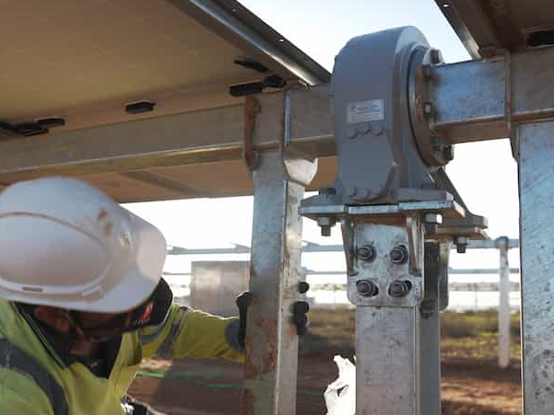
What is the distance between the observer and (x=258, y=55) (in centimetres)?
220

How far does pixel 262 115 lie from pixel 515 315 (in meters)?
19.9

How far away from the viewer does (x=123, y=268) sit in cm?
165

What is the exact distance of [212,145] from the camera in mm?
2508

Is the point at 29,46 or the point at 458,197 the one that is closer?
the point at 458,197

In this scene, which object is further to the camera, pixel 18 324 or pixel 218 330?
pixel 218 330

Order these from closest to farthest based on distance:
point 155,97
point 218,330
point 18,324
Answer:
point 18,324 → point 218,330 → point 155,97

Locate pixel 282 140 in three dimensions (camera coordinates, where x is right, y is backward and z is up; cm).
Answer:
(2, -228, 24)

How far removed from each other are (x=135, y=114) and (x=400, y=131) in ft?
5.49

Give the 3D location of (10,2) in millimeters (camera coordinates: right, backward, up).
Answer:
(-852, -2038, 658)

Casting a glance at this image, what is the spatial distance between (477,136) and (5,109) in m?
2.29

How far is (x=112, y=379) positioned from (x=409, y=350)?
2.84ft

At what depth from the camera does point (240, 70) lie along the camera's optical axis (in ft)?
8.23

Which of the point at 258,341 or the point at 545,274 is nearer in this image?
the point at 545,274

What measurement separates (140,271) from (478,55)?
1383 millimetres

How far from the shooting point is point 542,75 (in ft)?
5.95

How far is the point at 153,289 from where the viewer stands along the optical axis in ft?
5.62

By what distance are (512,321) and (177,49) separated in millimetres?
17426

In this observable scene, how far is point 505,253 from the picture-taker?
9203 millimetres

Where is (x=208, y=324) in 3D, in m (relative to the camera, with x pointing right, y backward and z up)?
(-0.25, -2.35, -0.44)

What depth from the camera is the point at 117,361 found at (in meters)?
1.87

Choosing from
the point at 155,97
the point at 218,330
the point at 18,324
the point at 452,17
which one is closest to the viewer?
the point at 18,324

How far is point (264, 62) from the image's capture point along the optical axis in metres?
2.23
